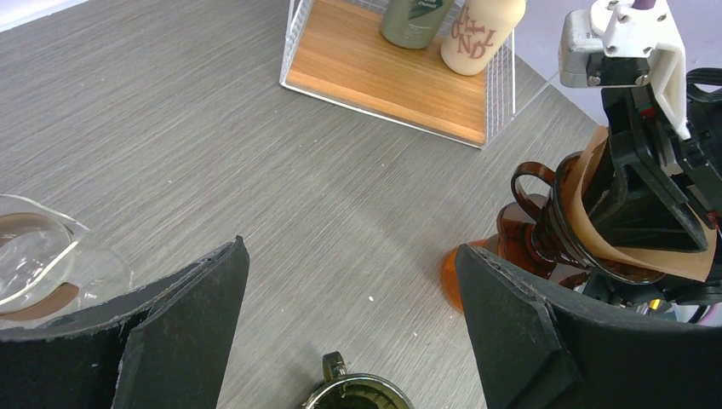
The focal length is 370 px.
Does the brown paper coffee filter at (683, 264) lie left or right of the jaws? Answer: right
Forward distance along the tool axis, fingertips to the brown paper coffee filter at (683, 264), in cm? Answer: 3.9
